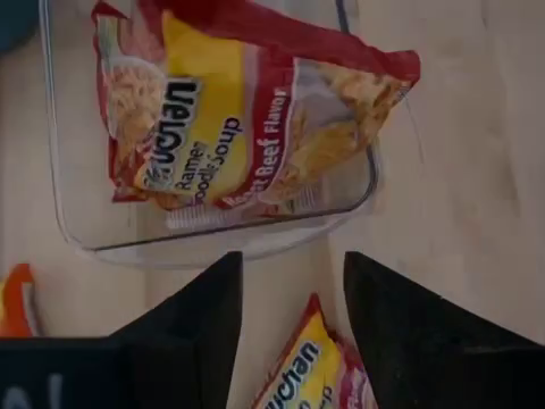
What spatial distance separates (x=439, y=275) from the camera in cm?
26.7

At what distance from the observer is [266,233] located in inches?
10.85

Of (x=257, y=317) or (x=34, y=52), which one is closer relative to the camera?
(x=257, y=317)

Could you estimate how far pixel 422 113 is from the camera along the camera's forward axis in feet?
0.94

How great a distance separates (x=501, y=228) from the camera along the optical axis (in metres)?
0.27

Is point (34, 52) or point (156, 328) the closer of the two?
point (156, 328)

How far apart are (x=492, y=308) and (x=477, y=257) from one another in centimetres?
3.7

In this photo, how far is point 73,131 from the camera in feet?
0.96

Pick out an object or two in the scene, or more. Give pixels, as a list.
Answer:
- flat red roast-beef packet (240, 125)

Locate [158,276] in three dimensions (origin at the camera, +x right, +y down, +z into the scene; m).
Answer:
(-0.086, 0.054, 0.274)

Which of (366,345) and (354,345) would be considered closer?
(366,345)

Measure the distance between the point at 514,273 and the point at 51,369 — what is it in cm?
30.6

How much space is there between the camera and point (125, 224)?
281mm

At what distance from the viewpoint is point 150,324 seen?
0.06 metres

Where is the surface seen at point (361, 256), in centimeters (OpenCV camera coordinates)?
(2.4, 1.4, 10.1)

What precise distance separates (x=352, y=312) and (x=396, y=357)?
0.02 meters

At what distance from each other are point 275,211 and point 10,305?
0.20m

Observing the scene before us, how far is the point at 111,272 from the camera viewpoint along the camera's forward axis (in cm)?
27.5
